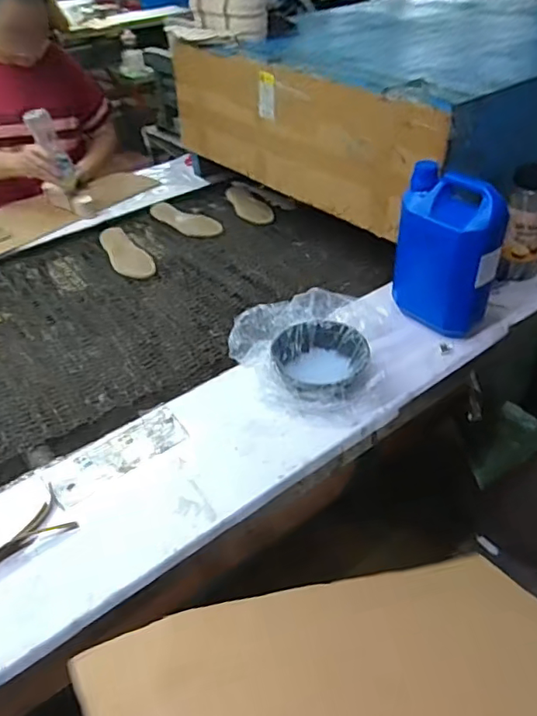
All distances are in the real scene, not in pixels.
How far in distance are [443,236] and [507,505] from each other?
885mm

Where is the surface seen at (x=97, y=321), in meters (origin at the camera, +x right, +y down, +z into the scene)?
(-0.377, -0.071, 1.221)

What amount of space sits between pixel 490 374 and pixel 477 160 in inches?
20.17

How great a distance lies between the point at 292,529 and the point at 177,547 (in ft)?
2.13

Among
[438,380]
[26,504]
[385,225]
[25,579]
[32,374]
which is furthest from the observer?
[385,225]

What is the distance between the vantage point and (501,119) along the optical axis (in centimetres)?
102.4

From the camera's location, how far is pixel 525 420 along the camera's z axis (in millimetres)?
1187

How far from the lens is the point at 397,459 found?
55.19 inches

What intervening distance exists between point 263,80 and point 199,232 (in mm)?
398

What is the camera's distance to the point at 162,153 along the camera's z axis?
2376 millimetres

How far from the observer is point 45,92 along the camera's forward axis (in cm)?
174.3

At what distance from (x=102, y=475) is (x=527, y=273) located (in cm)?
96.5

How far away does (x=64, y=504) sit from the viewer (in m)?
0.77

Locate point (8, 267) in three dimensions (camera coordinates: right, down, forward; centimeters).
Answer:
(-65.8, -21.7, 142.4)

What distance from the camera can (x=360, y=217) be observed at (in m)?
1.24

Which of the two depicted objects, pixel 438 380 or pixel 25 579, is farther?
pixel 438 380

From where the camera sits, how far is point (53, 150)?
149.1 cm

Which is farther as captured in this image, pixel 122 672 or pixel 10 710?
pixel 10 710

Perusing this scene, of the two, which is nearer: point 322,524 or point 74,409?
point 74,409

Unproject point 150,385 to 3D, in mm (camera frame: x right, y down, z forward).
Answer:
(-225, 61, 1036)

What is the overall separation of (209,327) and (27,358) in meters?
0.37

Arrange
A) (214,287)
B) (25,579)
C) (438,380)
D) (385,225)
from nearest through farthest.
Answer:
(25,579), (438,380), (385,225), (214,287)

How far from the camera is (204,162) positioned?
1.77 m
